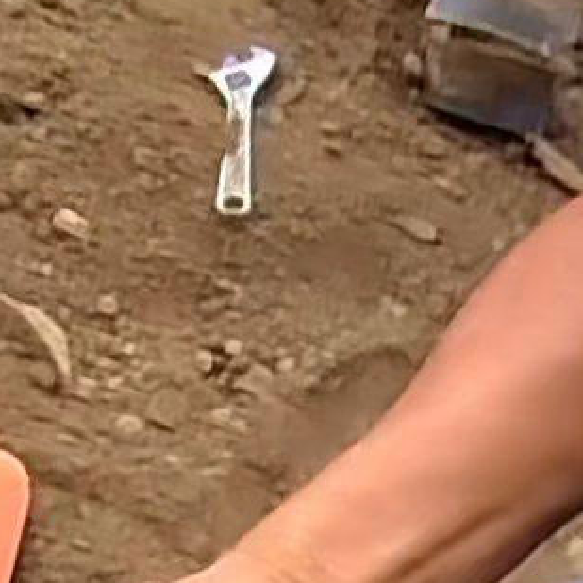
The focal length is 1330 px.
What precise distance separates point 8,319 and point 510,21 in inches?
15.87

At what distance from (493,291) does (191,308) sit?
1.530 feet

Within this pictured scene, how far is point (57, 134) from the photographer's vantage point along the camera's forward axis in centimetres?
96.4

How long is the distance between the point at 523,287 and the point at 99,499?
0.435m

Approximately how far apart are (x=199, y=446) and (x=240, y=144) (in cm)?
23.3

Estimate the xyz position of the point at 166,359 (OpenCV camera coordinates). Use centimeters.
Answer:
(-8.5, 4.6, 90.3)

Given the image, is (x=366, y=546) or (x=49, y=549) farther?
(x=49, y=549)

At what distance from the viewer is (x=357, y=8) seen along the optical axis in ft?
3.377

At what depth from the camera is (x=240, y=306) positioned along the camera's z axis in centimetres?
89.9

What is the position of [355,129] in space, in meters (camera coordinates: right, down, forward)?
(0.046, -0.116, 0.953)

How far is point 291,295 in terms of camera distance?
90.4cm

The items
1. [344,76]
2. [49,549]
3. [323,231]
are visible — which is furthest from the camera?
[344,76]

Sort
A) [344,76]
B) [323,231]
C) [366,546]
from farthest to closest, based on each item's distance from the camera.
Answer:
[344,76] → [323,231] → [366,546]

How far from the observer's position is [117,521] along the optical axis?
2.680ft

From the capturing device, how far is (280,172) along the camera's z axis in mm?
932

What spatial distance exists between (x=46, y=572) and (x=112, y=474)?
73mm

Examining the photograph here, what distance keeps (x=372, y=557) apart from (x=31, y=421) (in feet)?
1.616

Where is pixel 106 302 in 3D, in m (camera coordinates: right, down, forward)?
(-0.130, 0.008, 0.928)

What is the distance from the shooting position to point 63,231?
0.943 m

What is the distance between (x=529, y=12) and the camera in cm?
92.2

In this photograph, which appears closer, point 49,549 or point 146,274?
point 49,549

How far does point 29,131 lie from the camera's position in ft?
3.195
